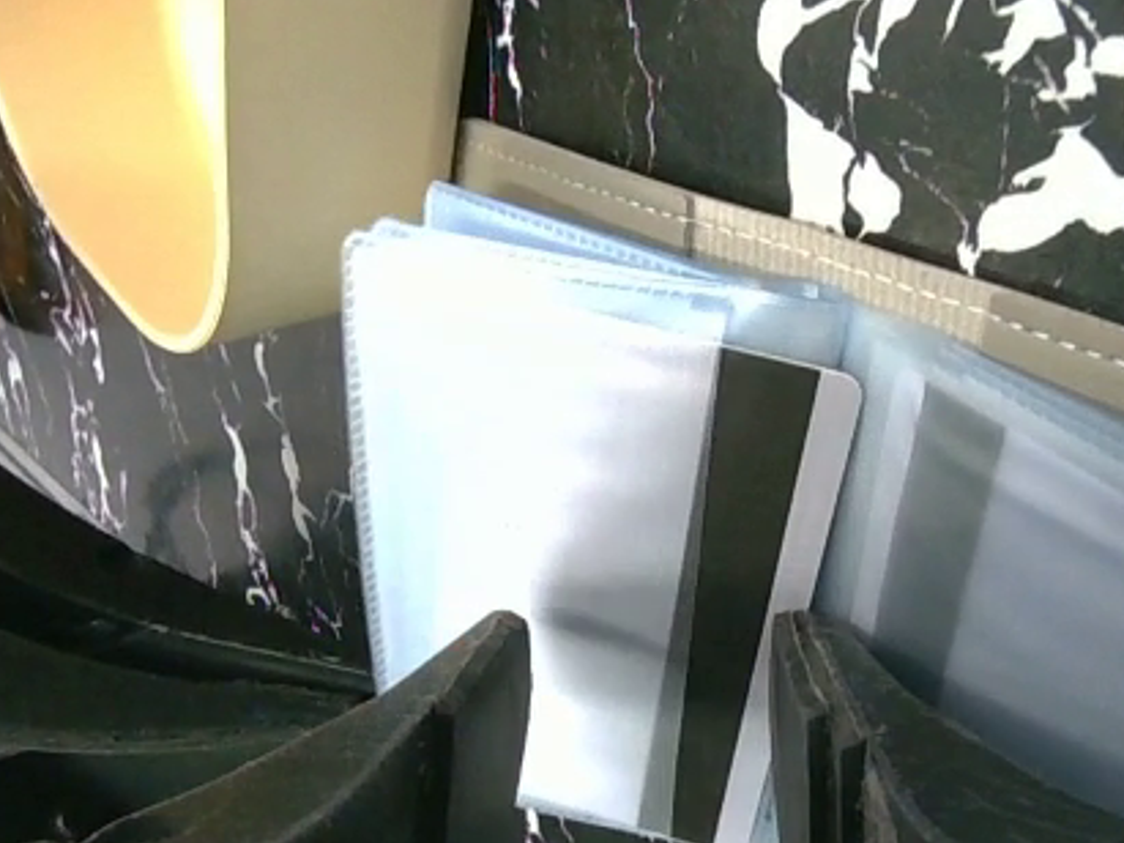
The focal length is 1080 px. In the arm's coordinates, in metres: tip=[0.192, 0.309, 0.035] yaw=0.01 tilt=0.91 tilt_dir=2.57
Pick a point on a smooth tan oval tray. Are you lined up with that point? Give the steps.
Smooth tan oval tray: at (222, 31)
Going straight down, the gripper lands at: (668, 620)
Error right in the image ≈ -0.051 m
Error up in the image ≈ 0.076 m
Image right, in the arm's axes = (cos(yaw), sin(yaw)) = (cos(0.01), sin(0.01)) = (1.000, 0.010)
Image up, in the arm's axes = (-sin(yaw), cos(yaw)) = (-0.010, 1.000)
Move = error right * image right + error up * image up = -0.051 * (1.000, 0.010) + 0.076 * (-0.010, 1.000) = (-0.052, 0.075) m
Goal = tip + move = (0.192, 0.309) + (-0.052, 0.075) = (0.140, 0.384) m
Distance to move = sqrt((-0.052)^2 + 0.075^2) = 0.091 m
Lined up (within 0.02 m)? 0.091 >= 0.02, so no
